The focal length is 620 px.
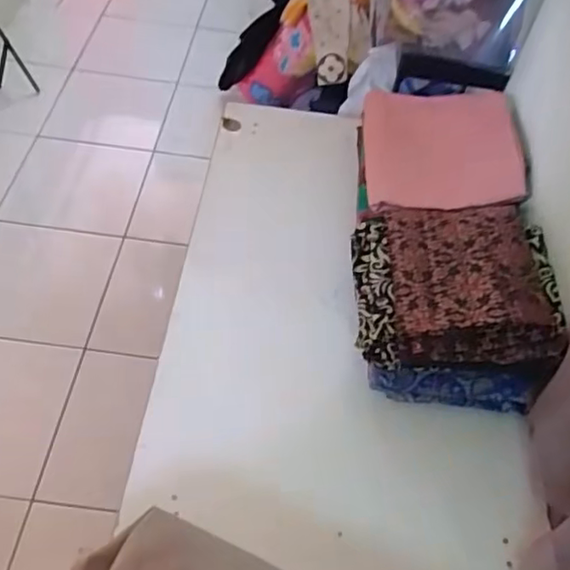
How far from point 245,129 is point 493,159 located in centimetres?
42.1

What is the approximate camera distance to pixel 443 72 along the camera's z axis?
3.449ft

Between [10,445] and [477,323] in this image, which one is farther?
[10,445]

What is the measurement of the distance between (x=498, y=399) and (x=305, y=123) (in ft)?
1.89

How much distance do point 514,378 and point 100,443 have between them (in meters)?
1.05

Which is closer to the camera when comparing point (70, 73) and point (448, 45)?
point (448, 45)

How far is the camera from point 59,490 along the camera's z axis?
1395 millimetres

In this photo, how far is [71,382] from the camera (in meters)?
1.57

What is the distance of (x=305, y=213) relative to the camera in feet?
3.07

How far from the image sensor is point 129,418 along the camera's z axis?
148.3 centimetres

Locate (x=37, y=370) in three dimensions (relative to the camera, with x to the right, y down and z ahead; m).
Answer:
(-0.638, 0.221, 1.586)

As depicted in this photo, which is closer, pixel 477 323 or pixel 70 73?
pixel 477 323

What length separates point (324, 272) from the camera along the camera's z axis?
877mm

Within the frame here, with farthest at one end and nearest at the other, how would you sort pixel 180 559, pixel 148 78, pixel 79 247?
pixel 148 78 > pixel 79 247 > pixel 180 559

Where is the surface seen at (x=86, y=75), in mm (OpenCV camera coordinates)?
(-741, -783, 2308)

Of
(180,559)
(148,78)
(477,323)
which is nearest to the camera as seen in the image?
(180,559)

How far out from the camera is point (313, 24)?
5.750 feet

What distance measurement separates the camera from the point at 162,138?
2.05 metres

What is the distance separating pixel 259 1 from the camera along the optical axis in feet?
7.56

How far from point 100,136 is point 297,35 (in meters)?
1.26

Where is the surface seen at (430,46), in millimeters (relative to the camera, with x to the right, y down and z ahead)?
(240, -392, 1018)

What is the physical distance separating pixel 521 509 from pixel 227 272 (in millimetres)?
485

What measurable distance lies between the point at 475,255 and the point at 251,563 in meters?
0.45
